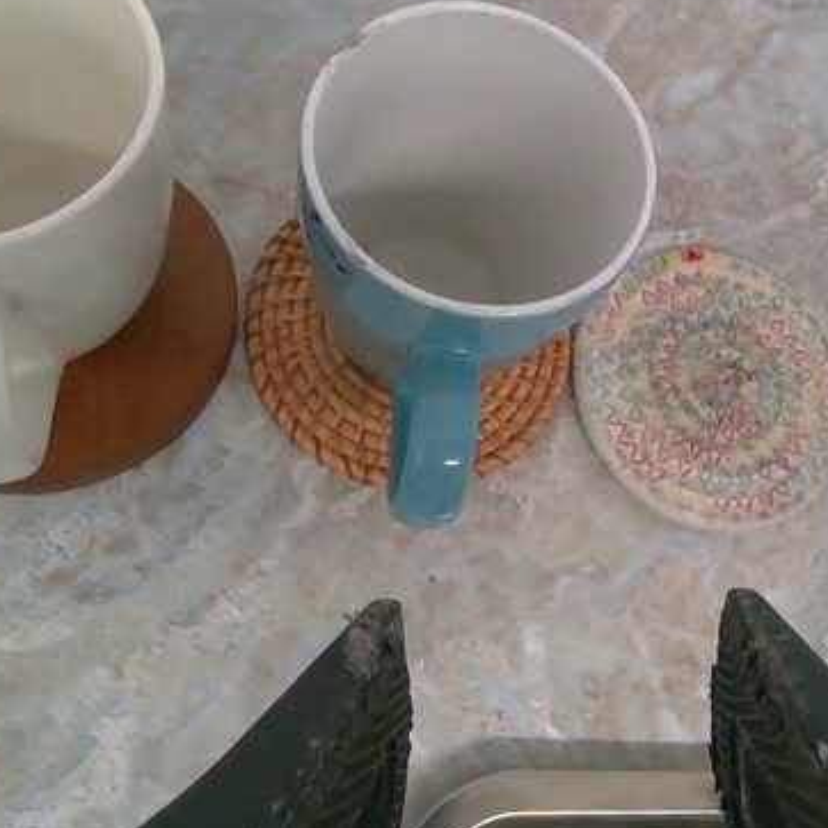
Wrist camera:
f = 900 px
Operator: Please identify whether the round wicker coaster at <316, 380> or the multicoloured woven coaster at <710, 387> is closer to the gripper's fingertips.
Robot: The round wicker coaster
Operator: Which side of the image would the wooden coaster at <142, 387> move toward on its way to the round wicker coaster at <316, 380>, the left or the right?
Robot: Right
